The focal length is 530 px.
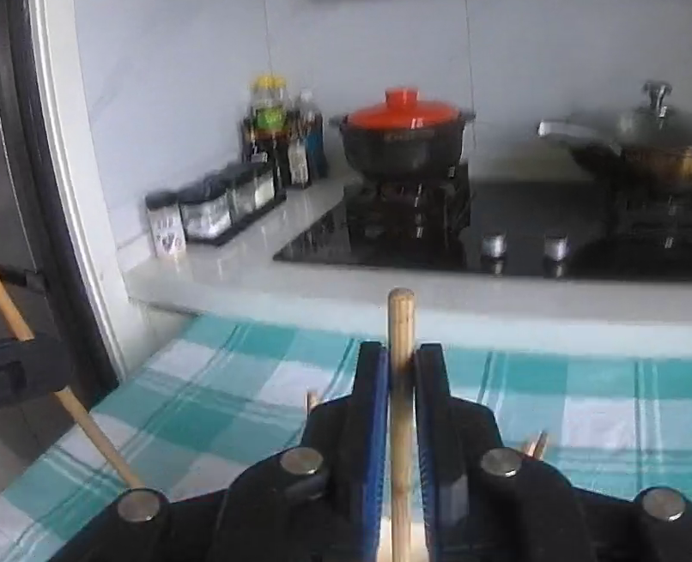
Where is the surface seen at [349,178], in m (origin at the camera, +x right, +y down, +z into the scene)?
(0.006, -0.226, 1.160)

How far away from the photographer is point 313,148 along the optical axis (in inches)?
45.81

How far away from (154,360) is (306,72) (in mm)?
776

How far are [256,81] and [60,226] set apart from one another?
1.861 ft

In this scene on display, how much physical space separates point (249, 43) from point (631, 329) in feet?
3.222

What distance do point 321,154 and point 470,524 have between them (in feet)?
3.810

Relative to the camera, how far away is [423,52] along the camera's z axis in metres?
1.049

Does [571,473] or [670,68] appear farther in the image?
[670,68]

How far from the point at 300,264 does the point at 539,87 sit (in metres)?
0.624

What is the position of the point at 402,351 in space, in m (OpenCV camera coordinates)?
(0.013, 0.017, 0.123)

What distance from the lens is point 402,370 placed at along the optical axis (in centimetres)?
12.2

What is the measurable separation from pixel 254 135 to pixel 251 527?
1095mm

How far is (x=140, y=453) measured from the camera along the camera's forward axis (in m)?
0.538

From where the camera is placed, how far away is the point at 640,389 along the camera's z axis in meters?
0.507

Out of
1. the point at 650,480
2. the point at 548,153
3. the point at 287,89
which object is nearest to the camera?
the point at 650,480

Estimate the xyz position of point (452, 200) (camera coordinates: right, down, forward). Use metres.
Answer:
(0.181, -0.137, 0.883)

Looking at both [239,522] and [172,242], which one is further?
[172,242]

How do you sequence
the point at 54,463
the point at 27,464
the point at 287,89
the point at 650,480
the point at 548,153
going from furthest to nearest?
the point at 27,464 > the point at 287,89 > the point at 548,153 > the point at 54,463 > the point at 650,480

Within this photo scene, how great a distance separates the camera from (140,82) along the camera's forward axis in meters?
0.824

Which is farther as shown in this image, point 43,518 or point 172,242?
point 172,242

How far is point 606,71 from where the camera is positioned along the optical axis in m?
0.912

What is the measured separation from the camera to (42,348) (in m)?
0.157

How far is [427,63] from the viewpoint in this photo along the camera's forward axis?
1056 millimetres
